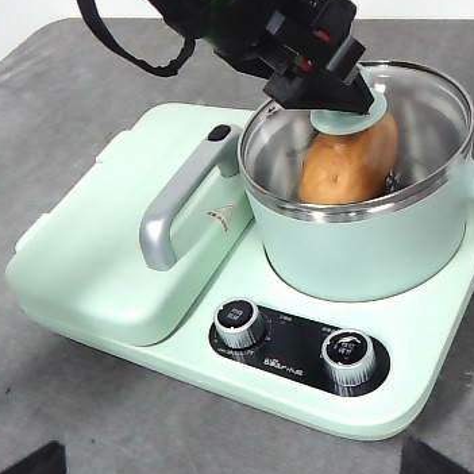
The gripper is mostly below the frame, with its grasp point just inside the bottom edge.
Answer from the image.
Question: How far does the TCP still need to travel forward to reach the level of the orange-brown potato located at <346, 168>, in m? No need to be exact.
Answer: ~0.31 m.

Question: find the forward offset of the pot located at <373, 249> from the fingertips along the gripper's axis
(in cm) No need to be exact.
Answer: ~27 cm.

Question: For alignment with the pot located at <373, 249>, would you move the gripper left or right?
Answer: Right.

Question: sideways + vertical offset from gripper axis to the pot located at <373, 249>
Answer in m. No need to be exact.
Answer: 0.09 m to the right, then 0.03 m down.

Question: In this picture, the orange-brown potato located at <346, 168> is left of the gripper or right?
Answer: Right.

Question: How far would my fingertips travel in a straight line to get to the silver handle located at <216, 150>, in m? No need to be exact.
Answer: ~0.38 m.

